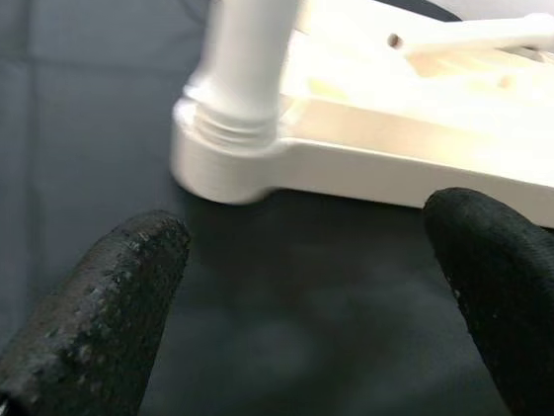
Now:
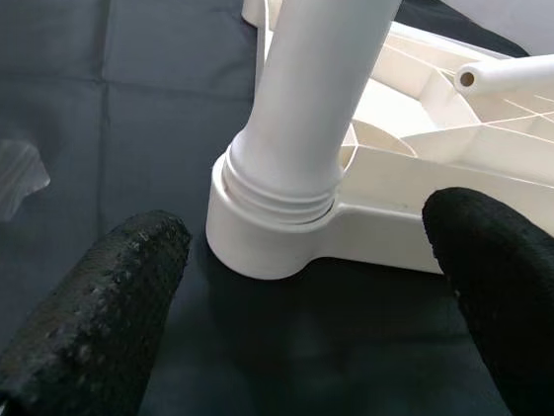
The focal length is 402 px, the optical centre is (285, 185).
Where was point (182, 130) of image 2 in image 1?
[116, 107]
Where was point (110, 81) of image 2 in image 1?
[37, 59]
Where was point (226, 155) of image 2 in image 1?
moved
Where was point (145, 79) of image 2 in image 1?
[76, 56]
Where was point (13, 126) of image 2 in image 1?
out of view
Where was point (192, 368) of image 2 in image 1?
hidden
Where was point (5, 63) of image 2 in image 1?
out of view
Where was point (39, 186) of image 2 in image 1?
out of view
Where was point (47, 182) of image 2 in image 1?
out of view
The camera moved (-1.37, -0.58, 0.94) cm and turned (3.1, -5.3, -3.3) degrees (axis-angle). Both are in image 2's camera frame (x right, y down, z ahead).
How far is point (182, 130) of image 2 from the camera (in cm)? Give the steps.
Match in image 1: (116, 107)
Lens distortion: small
Corrected for the turn = (116, 107) rotated by (-3.1, 5.3, 3.3) degrees = (163, 123)
Shift in x = 163 − 182 = -19 px
Pixels from centre = 163 − 285 = -122 px
Depth = (focal length × move right − pixels from centre × move ahead) ÷ shift = (402 × (-1.37) − (-122) × 0.94) ÷ (-19) = (-550.74 − (-114.68)) ÷ (-19) = -436.06 ÷ (-19) = 23.0 cm
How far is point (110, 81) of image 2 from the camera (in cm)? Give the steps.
Match in image 1: (37, 59)
Lens distortion: small
Corrected for the turn = (37, 59) rotated by (-3.1, 5.3, 3.3) degrees = (95, 76)
Shift in x = 95 − 110 = -15 px
Pixels from centre = 95 − 285 = -190 px
Depth = (focal length × move right − pixels from centre × move ahead) ÷ shift = (402 × (-1.37) − (-190) × 0.94) ÷ (-15) = (-550.74 − (-178.6)) ÷ (-15) = -372.14 ÷ (-15) = 24.8 cm
